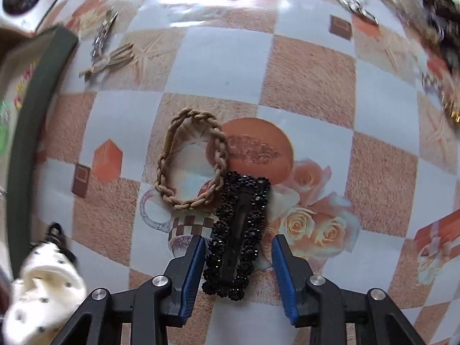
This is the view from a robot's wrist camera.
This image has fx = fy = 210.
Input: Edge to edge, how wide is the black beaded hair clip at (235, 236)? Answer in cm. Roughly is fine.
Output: 3 centimetres.
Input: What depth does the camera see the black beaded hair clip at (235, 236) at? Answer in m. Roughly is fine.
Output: 0.12 metres.
